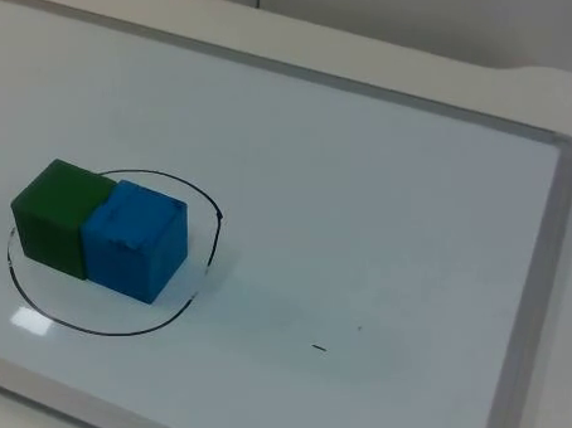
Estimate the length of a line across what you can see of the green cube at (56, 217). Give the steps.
Real size ≈ 6.8 cm
Endpoints: (40, 262), (75, 167)
Apparent size = sqrt((75 - 40)^2 + (262 - 167)^2) = 101 px
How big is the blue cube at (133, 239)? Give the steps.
Real size ≈ 6.8 cm
Endpoints: (114, 290), (153, 192)
Apparent size = sqrt((153 - 114)^2 + (290 - 192)^2) = 105 px
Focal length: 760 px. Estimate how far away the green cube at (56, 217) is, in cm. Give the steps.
Depth = focal length * real size / apparent size = 760 * 6.8 / 101 = 51.2 cm
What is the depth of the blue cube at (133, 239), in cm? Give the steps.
Depth = focal length * real size / apparent size = 760 * 6.8 / 105 = 49.2 cm
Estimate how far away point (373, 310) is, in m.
0.50
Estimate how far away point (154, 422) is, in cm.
44.3
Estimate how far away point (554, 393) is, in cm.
46.5
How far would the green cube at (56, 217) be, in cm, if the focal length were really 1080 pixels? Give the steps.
Depth = focal length * real size / apparent size = 1080 * 6.8 / 101 = 72.7 cm
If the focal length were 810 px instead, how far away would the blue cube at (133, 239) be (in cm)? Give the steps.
Depth = focal length * real size / apparent size = 810 * 6.8 / 105 = 52.5 cm
